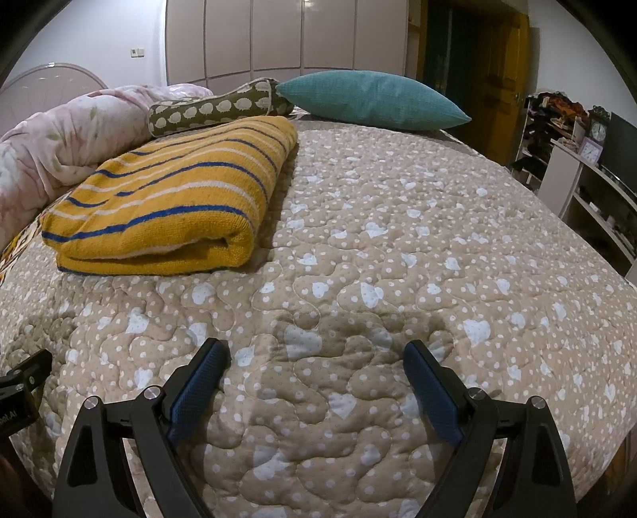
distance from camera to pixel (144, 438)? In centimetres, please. around 4.5 centimetres
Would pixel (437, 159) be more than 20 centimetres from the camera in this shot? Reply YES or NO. YES
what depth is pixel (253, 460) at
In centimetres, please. around 7.7 centimetres
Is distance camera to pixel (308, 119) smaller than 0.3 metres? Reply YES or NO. NO
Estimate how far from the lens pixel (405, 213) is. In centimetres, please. around 20.8 centimetres
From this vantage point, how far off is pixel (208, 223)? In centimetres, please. around 12.7 centimetres
